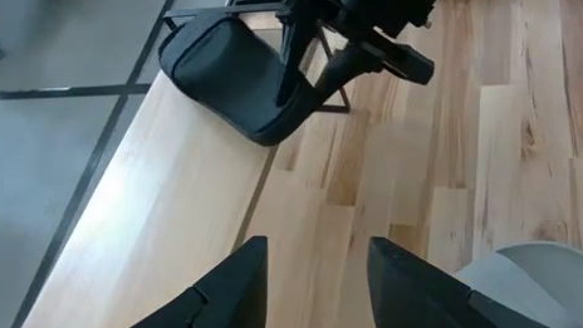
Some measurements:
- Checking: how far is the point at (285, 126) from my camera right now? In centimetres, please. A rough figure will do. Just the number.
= 40
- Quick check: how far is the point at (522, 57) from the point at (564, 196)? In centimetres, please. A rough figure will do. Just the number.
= 19
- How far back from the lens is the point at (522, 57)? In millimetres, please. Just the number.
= 514
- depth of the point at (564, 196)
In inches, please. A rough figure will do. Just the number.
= 16
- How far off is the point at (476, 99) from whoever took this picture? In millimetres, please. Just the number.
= 506
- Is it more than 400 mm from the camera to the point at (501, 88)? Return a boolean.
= True
